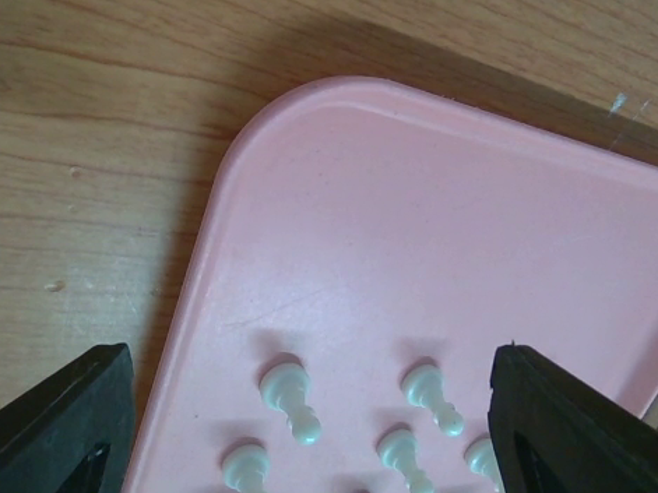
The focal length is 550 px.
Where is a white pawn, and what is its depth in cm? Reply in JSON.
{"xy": [284, 387], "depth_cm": 16.4}
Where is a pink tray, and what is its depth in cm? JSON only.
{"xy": [393, 226], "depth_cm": 16.3}
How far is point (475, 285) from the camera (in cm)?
18.6
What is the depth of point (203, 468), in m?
0.175
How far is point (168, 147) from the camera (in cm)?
13.1
